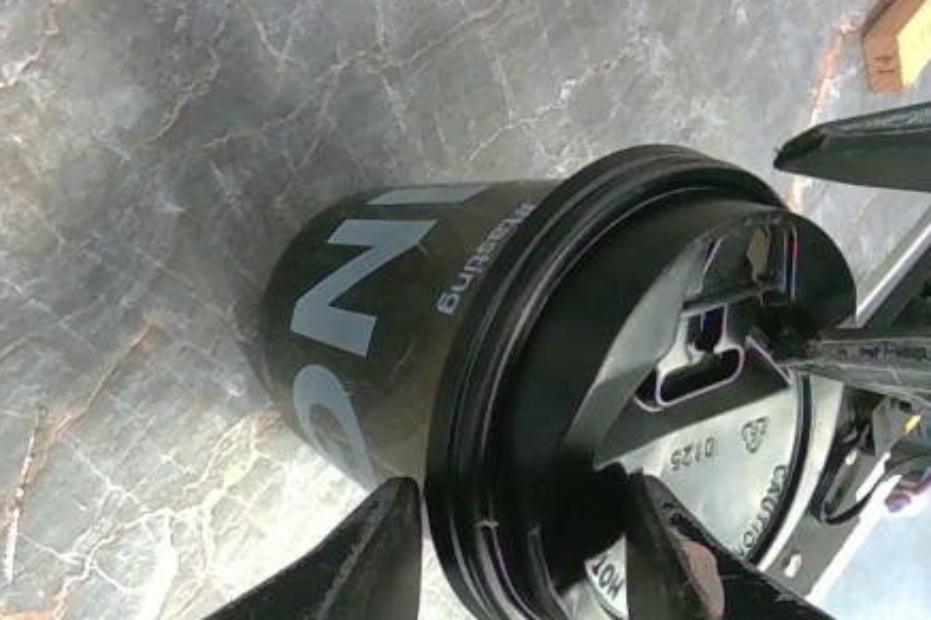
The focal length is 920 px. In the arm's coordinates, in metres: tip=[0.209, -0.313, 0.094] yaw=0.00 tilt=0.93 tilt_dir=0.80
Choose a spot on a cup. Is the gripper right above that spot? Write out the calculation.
Cup: pixel (401, 327)
Going straight down, the gripper lands at: (518, 499)
Gap right in the picture ~ -0.007 m
Gap up in the picture ~ 0.027 m
Picture right, in the arm's axes = (cos(yaw), sin(yaw)) = (cos(0.00), sin(0.00)) = (1.000, 0.000)
Picture up, in the arm's axes = (-sin(yaw), cos(yaw)) = (0.000, 1.000)
Move = gap right * picture right + gap up * picture up = -0.007 * (1.000, 0.000) + 0.027 * (0.000, 1.000) = (-0.007, 0.027) m
Goal = tip + move = (0.209, -0.313) + (-0.007, 0.027) = (0.202, -0.286) m
Length of the move = sqrt((-0.007)**2 + 0.027**2) = 0.028 m
Lined up (within 0.02 m)? 0.028 >= 0.02, so no
